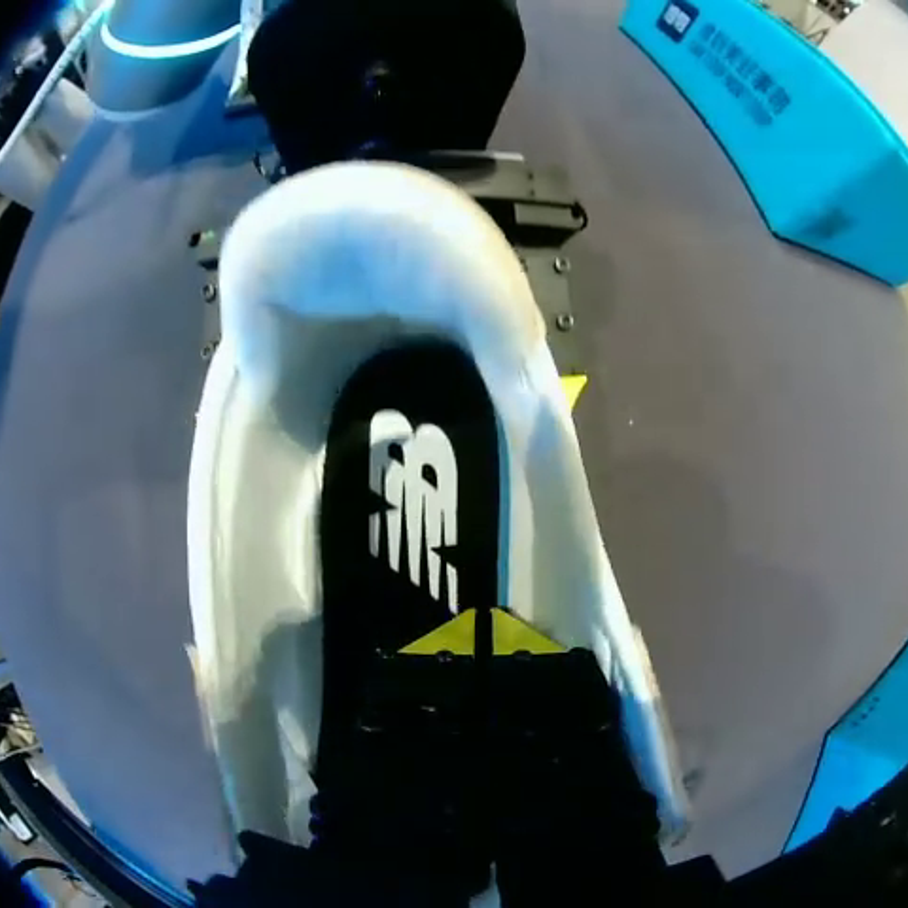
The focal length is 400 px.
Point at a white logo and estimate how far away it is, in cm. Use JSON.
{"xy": [415, 481], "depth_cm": 11.5}
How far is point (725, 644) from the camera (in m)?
0.169
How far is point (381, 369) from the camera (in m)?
0.115
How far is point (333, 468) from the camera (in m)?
0.115
